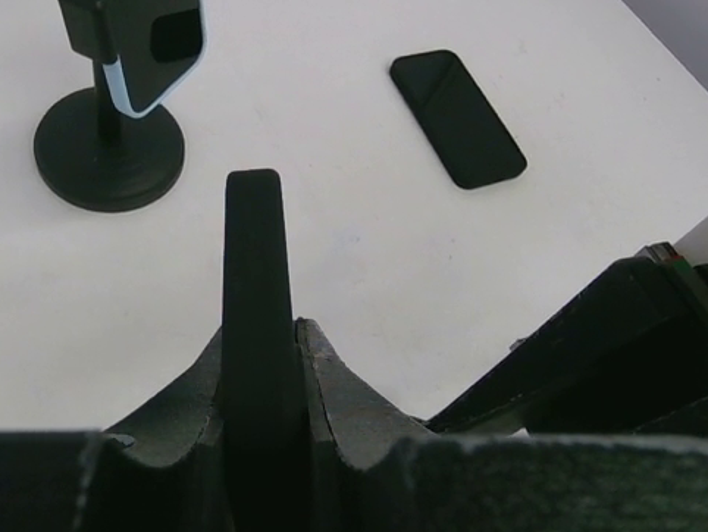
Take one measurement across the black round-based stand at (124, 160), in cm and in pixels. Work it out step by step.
Actual size ≈ 11.1 cm
Endpoints: (49, 110), (168, 190)
Apparent size = √((168 − 49)² + (190 − 110)²) = 143 px
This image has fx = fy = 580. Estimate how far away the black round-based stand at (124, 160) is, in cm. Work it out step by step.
Distance from the camera = focal length × actual size / apparent size = 580 × 11.1 / 143 = 45.0 cm
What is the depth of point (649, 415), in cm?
16.6
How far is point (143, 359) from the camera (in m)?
0.379
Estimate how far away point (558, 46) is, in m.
0.619
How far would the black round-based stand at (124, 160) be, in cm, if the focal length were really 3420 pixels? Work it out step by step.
Distance from the camera = focal length × actual size / apparent size = 3420 × 11.1 / 143 = 265.5 cm
